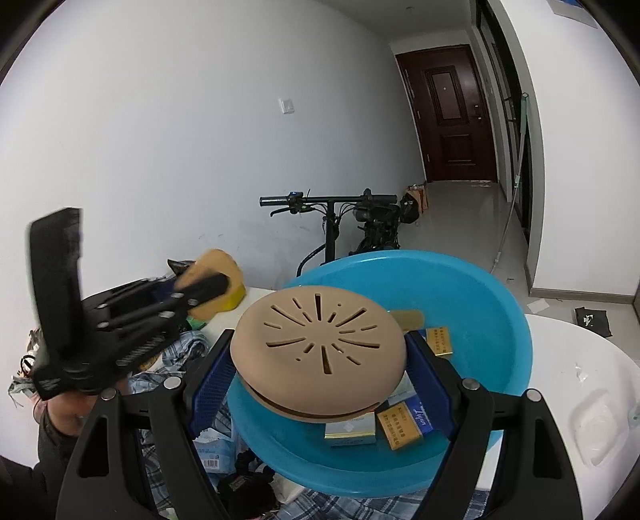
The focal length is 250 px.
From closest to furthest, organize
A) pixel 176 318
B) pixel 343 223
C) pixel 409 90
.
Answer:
pixel 176 318 < pixel 343 223 < pixel 409 90

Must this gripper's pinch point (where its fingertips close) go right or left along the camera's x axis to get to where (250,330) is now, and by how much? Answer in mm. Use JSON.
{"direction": "left", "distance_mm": 30}

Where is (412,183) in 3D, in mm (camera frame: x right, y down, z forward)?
(1237, -1120, 2965)

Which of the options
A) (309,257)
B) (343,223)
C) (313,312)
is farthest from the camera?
(343,223)

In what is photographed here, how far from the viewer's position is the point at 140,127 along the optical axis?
56.7 centimetres

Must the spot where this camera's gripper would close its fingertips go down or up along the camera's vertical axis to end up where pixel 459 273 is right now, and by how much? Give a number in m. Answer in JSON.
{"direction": "up", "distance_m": 0.028}

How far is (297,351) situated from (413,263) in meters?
0.310

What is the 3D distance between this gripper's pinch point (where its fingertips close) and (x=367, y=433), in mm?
167

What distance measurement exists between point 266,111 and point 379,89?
1773 millimetres

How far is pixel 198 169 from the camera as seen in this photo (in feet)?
2.599

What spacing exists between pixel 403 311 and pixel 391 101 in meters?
2.946

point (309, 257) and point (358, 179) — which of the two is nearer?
point (309, 257)

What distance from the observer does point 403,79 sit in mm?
2773

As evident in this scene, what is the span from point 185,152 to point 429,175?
12.236 ft

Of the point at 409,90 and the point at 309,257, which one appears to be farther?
the point at 409,90

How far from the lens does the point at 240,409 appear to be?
0.201 meters

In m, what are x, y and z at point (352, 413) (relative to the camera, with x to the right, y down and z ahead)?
(0.012, 0.053, 0.077)

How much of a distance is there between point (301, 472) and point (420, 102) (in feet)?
13.544

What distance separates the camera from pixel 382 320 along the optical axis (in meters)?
0.110

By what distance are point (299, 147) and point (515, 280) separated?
1.632m

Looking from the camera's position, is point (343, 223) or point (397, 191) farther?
point (397, 191)

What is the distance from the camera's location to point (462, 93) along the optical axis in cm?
243.0

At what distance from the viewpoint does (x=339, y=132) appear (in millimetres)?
1516

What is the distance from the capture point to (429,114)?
115.06 inches

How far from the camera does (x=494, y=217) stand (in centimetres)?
209.4

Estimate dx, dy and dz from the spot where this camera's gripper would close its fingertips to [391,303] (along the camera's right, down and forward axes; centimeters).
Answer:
(11.7, 2.1, 25.4)

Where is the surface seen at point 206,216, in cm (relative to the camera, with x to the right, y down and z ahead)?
(-42.6, -19.3, 85.2)
